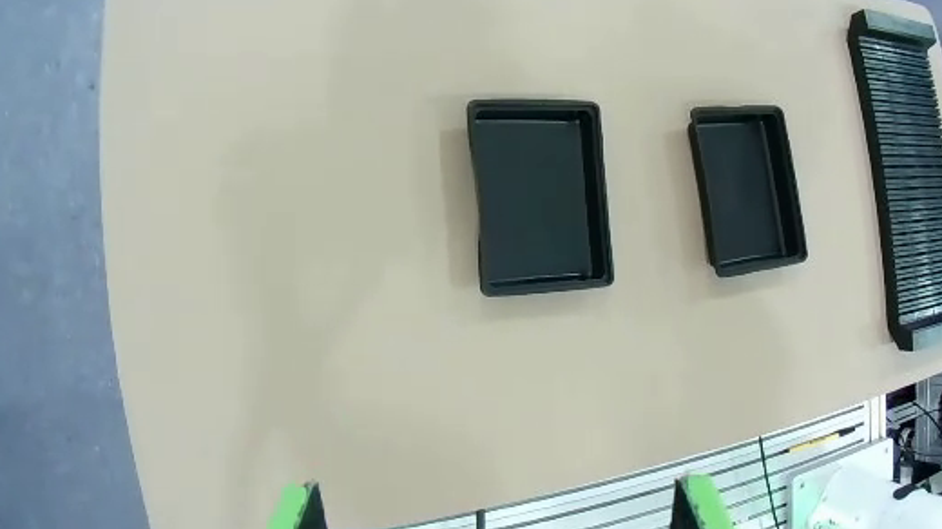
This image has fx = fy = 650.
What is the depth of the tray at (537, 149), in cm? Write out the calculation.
True span ≈ 12.8 cm
Edges: (478, 199), (603, 189)
Apparent span = sqrt((603 - 478)^2 + (199 - 189)^2) = 125 px
Depth = focal length * true span / apparent span = 650 * 12.8 / 125 = 66.6 cm
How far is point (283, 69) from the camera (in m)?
0.58
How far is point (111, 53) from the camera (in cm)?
53.2
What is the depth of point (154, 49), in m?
0.55
